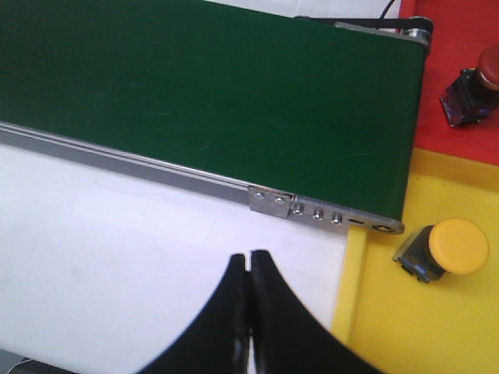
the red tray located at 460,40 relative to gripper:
right by 21.3 centimetres; up by 6.4 centimetres; forward by 32.4 centimetres
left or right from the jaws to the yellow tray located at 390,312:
right
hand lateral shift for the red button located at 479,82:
right by 18.3 centimetres
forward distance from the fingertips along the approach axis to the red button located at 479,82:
22.3 centimetres
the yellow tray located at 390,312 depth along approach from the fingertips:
15.7 centimetres
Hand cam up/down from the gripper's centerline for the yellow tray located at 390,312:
down
